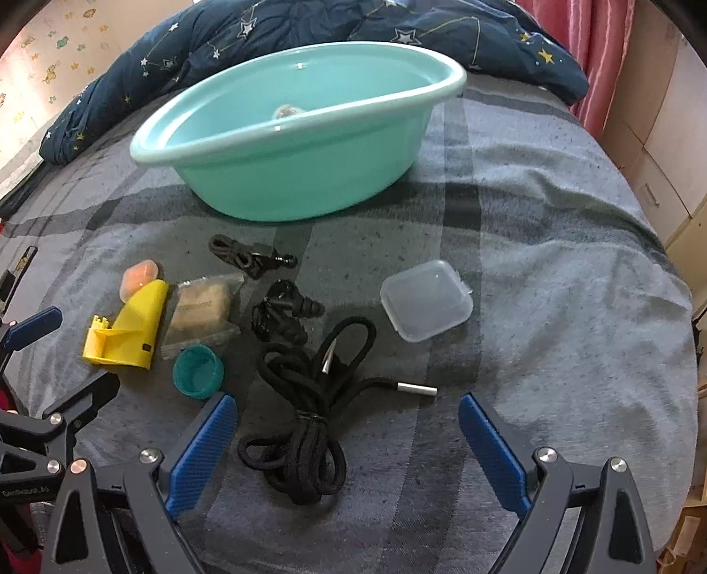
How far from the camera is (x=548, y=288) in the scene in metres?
0.15

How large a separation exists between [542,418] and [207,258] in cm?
24.1

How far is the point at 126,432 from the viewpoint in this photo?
124 mm

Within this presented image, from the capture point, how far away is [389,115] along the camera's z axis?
11.5 cm

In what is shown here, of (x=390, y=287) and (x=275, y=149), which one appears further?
(x=390, y=287)

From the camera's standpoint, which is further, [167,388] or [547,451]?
[167,388]

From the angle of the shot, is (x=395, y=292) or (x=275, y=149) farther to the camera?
(x=395, y=292)

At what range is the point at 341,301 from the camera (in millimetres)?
166

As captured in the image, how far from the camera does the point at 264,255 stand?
17.5cm

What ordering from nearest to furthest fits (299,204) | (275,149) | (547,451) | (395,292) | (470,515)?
(547,451), (470,515), (275,149), (395,292), (299,204)

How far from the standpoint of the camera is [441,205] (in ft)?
0.66

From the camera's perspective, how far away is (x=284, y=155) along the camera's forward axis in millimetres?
136

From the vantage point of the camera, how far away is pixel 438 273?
15.8cm

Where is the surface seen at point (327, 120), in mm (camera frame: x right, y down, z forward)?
(-11, -72, 109)

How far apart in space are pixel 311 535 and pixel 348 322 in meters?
0.11

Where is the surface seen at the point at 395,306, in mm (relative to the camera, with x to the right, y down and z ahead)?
(23, 10, 156)

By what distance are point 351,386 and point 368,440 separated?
28mm

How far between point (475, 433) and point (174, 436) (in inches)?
6.08

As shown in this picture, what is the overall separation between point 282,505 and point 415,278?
5.47 inches

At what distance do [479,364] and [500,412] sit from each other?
1.11 inches

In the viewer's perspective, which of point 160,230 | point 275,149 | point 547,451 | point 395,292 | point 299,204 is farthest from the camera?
point 160,230

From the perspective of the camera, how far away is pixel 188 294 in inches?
6.44

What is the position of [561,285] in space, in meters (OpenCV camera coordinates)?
(0.136, -0.004, 0.153)
